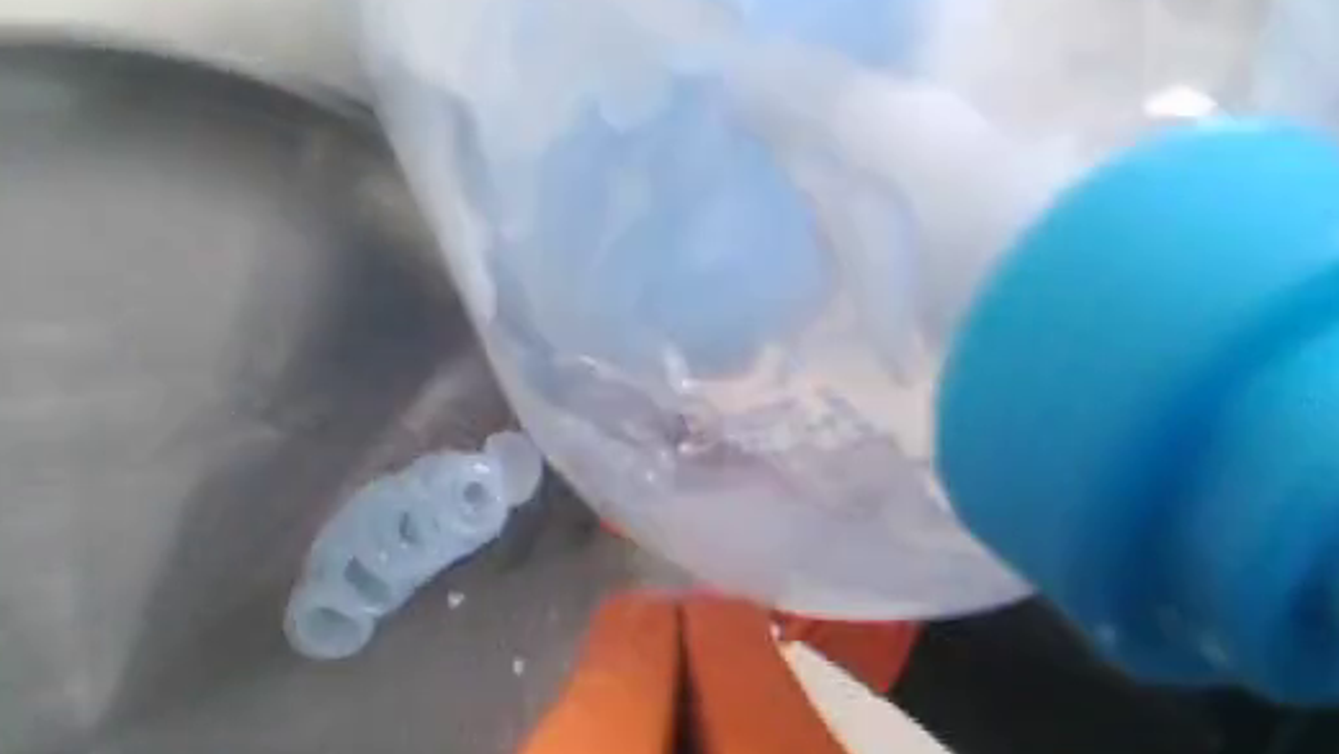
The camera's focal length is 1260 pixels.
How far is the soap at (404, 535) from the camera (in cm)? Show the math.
Physical size ≈ 2.4 cm
Endpoints: (364, 486), (436, 573)
Size in the image = √((436 - 364)² + (573 - 486)²) = 113 px
Depth = focal length × physical size / size in the image = 1260 × 2.4 / 113 = 26.8 cm
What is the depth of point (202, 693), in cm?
25.2
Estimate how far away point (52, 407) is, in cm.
24.4
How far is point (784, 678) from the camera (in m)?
0.099
